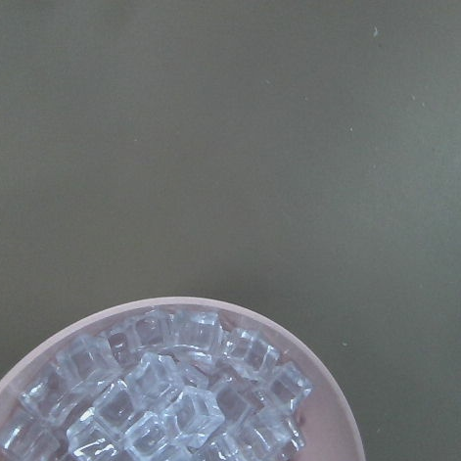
| true width of the ice seen at [194, 416] (m) | 0.030 |
| the ice seen at [194, 416] z distance from camera (m) | 0.237 |
